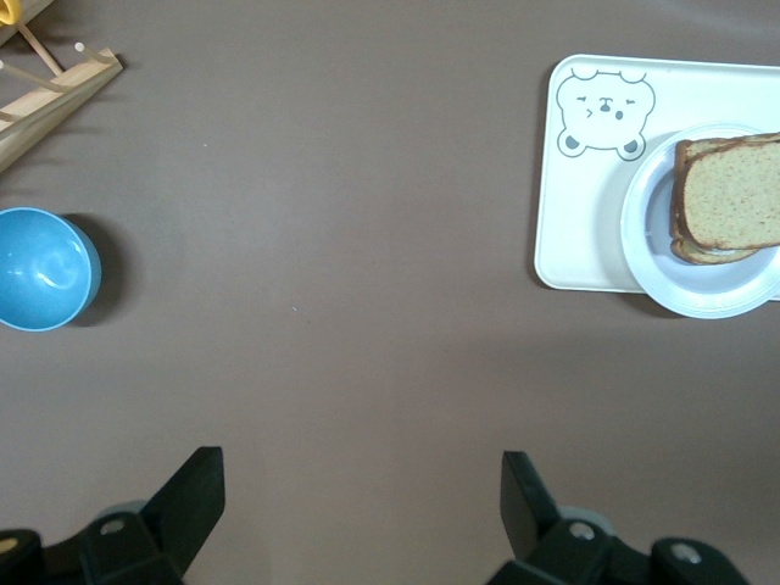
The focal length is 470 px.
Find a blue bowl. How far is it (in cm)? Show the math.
Position in the image: (50, 262)
Endpoints: (50, 213), (50, 329)
Size in the image = 329 - 213 = 116 px
Physical size ≈ 12.8 cm
Depth = focal length · physical size / size in the image = 470 · 12.8 / 116 = 51.9 cm
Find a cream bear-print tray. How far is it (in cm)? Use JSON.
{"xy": [613, 106], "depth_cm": 54.4}
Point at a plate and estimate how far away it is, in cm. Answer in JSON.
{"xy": [697, 291], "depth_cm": 56.5}
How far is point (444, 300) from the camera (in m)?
0.57
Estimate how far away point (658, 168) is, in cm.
52.2
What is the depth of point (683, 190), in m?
0.50
